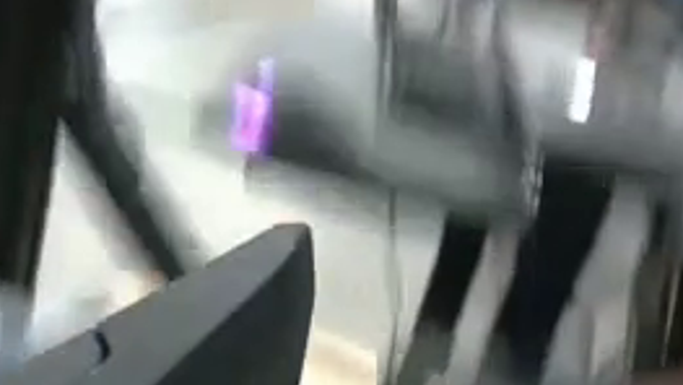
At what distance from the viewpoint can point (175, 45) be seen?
3399 millimetres

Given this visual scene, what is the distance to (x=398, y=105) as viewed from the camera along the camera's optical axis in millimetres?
996

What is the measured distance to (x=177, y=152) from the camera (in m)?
2.66

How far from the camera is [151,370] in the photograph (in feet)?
0.24

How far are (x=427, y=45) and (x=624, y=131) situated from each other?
1.267 feet

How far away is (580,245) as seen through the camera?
0.85m

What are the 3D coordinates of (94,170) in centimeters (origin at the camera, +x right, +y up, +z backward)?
(-11.7, 1.2, -43.6)

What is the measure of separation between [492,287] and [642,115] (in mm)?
279

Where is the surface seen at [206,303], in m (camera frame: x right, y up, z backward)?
(-0.012, -0.010, -0.085)

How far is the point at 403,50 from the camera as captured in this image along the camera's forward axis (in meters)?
1.16

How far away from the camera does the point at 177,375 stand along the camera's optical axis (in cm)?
7.4

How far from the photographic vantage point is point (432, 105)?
1.00m

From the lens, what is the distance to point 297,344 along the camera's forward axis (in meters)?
0.10

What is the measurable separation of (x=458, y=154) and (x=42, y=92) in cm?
55.9

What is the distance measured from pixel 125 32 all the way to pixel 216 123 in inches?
106.62

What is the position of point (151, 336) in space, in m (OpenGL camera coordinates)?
(-0.016, -0.012, -0.079)

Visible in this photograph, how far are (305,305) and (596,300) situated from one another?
798mm
